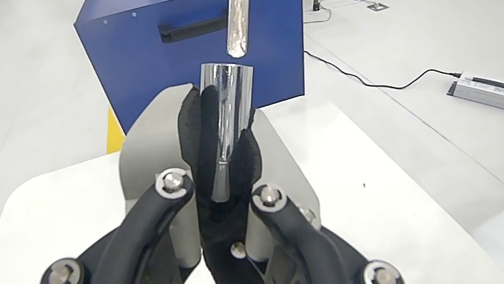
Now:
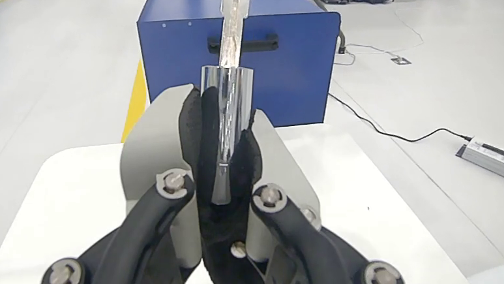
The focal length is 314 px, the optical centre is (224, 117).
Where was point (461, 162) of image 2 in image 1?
[454, 100]
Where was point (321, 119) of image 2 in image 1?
[301, 91]
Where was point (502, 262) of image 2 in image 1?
out of view
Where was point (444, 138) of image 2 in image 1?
[434, 78]
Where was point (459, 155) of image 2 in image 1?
[450, 93]
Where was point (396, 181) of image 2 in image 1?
[392, 132]
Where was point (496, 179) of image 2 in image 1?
[492, 111]
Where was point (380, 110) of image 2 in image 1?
[365, 62]
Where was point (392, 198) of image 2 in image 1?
[389, 166]
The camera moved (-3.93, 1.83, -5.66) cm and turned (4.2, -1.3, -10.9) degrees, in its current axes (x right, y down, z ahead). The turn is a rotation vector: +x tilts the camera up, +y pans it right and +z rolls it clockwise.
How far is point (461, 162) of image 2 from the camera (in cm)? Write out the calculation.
Same point in image 1: (454, 100)
Lens distortion: too large to triangulate
Depth ≈ 145.2 cm
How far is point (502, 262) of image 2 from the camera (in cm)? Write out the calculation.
Same point in image 1: out of view, so can't triangulate
Depth ≈ 100.9 cm
